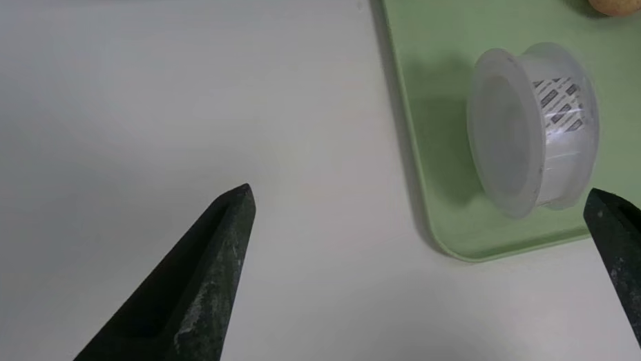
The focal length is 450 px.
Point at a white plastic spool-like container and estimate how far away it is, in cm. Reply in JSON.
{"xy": [532, 107], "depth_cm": 23.6}
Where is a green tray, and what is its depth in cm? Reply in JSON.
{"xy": [464, 9], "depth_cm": 34.0}
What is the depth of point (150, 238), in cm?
29.2
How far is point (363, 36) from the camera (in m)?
0.327
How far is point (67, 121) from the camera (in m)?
0.289
